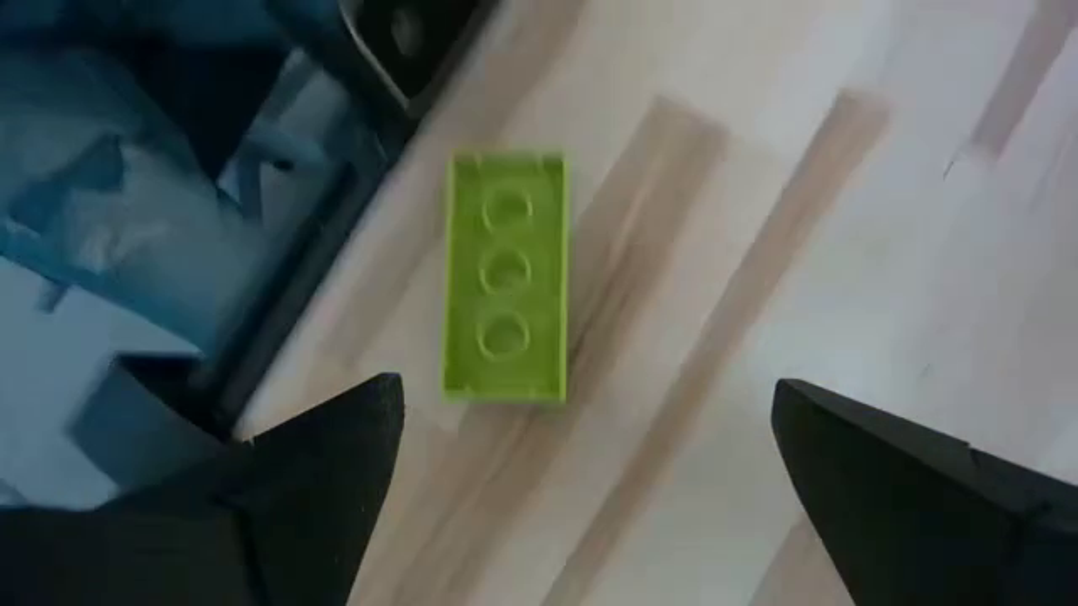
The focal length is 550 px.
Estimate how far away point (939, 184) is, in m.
0.14
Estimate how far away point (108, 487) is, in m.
0.15
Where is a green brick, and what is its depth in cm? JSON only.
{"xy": [504, 276], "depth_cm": 14.0}
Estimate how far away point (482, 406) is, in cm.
14.8
